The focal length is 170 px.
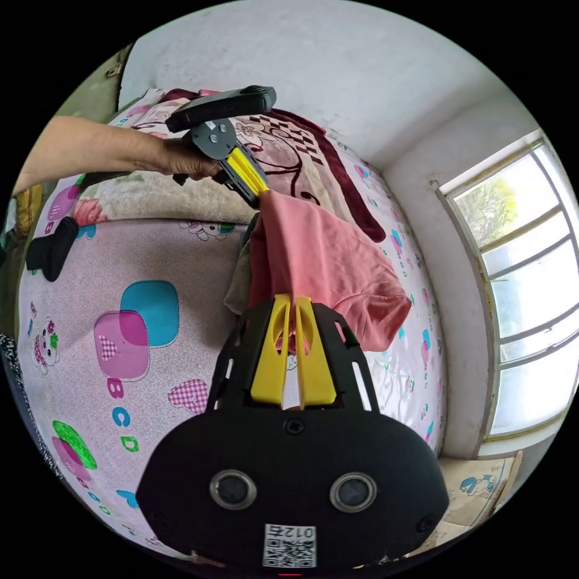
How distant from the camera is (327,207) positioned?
753 mm

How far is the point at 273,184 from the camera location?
2.022ft

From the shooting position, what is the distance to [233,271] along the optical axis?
0.468m

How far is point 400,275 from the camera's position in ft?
3.469
